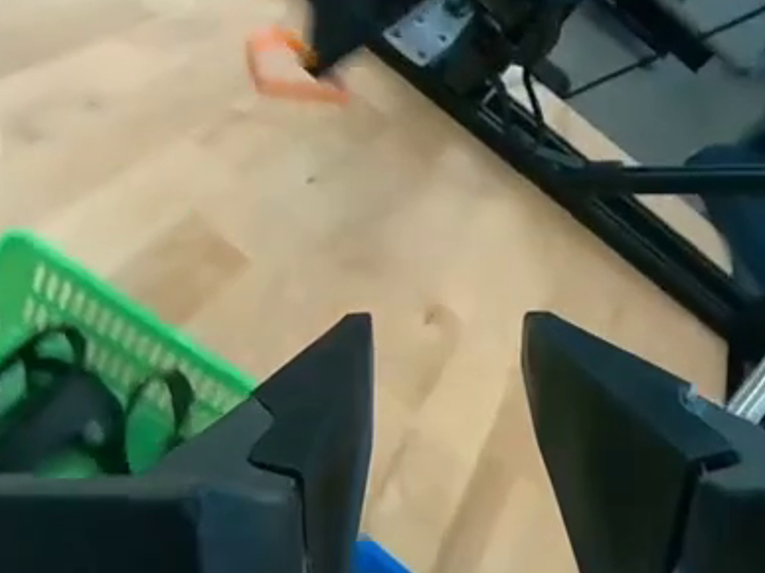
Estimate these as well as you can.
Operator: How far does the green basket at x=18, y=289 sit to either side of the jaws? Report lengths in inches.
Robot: 6.9 inches left
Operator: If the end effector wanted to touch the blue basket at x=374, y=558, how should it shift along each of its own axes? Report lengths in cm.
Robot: 1.6 centimetres left, 16.3 centimetres down and 11.1 centimetres forward
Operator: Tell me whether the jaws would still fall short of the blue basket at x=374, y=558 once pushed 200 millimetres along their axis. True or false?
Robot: false
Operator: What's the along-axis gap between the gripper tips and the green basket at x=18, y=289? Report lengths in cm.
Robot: about 16.0 centimetres
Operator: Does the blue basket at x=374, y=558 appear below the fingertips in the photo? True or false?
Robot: true
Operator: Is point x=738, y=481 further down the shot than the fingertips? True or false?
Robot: true
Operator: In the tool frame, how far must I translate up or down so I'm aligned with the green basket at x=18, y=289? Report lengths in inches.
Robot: 2.4 inches down
